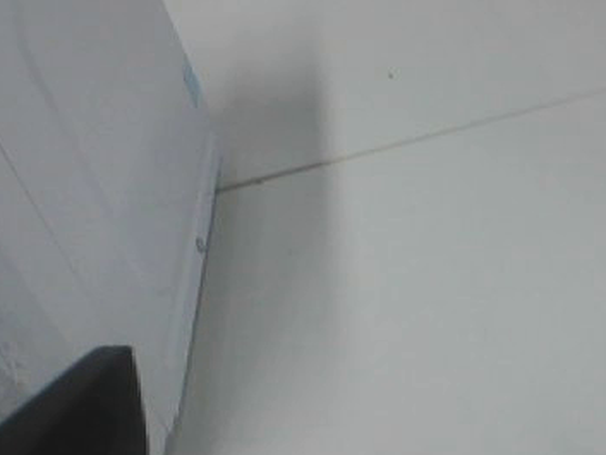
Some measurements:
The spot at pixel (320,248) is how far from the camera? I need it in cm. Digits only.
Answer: 51.1
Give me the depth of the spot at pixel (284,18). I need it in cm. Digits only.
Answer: 80.2
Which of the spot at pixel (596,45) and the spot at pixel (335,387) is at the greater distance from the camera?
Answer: spot at pixel (596,45)
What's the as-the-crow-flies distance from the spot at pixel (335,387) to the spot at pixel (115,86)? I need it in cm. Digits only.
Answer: 18.6
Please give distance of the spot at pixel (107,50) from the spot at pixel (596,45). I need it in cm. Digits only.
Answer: 37.1
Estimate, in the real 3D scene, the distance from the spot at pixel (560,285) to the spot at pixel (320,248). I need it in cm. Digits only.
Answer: 14.5
